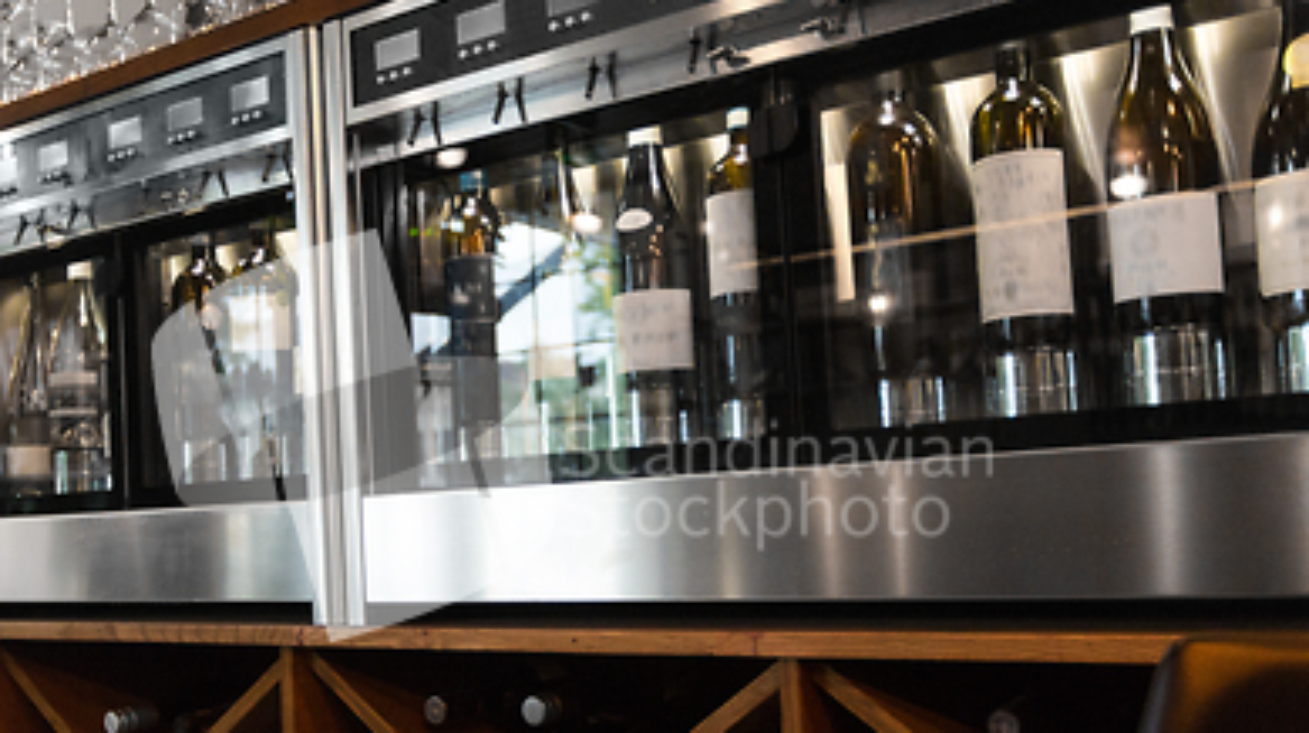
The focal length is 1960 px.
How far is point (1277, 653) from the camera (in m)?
1.081
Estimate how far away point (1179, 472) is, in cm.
139.2
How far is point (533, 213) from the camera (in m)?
1.750
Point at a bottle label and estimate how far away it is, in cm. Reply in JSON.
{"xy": [1021, 237], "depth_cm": 147.7}
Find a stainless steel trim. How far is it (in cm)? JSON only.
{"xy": [341, 348], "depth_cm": 180.1}
